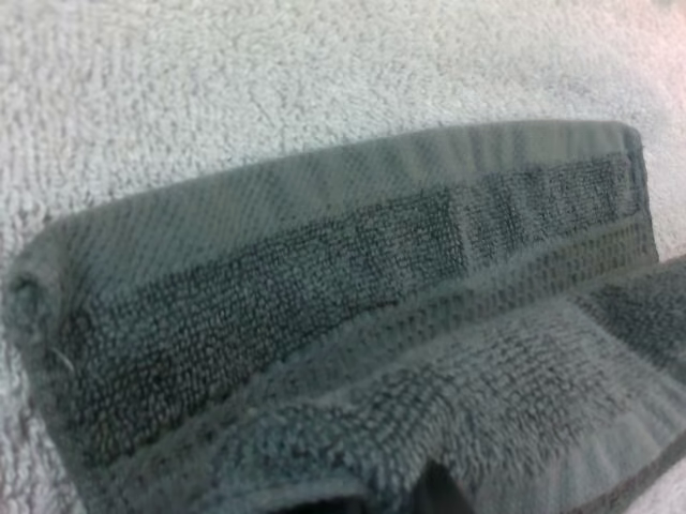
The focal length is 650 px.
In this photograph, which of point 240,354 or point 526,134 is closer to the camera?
point 240,354

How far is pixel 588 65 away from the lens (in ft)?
0.829

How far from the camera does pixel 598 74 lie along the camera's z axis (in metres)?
0.257

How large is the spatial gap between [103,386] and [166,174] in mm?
43

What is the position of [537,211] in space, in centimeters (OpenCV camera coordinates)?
(4.4, -1.4, 16.0)

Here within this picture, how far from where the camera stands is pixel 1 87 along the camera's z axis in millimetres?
106

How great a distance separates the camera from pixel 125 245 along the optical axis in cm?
9.4

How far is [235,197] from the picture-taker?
0.107m

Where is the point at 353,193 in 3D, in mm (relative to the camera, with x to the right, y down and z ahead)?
(-1, -14, 121)

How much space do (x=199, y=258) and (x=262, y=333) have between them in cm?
1.6

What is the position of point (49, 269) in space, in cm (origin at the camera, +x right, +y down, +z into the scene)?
(-4.0, 0.0, 8.7)

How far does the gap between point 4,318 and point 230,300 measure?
3.1 cm

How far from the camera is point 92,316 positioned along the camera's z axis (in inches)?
3.49

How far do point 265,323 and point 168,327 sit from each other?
17 mm

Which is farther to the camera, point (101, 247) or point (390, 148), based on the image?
point (390, 148)

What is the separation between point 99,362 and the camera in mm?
88

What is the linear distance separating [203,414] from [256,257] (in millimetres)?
26

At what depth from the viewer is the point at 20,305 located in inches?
3.33

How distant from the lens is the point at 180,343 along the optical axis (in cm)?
9.5

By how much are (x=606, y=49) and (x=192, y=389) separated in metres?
0.235

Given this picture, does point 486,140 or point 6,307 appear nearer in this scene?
point 6,307
